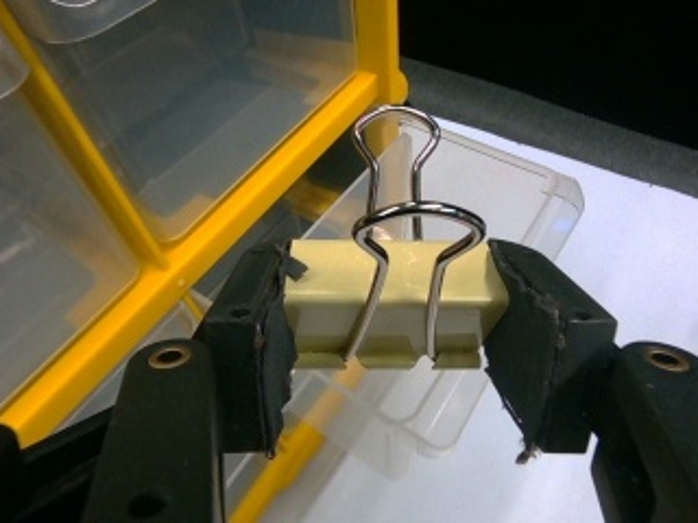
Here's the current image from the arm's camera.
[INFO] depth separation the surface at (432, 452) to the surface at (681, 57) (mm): 933
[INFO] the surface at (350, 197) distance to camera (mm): 192
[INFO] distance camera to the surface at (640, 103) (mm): 1183
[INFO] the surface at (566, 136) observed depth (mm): 1283
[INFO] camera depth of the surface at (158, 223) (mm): 141
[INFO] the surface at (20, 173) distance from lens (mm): 105
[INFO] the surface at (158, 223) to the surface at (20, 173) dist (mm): 40
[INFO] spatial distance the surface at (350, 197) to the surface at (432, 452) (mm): 103
